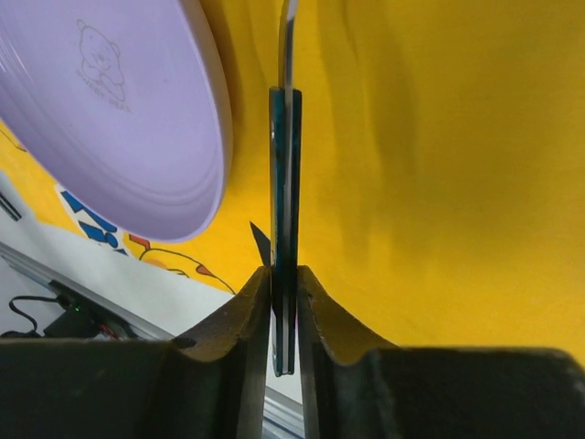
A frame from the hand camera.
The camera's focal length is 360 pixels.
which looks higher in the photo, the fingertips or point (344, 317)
The fingertips.
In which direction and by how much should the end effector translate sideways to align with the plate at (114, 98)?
Left: 9.3 centimeters.
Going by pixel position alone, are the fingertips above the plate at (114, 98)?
No.
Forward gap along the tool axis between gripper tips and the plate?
9.6 centimeters.
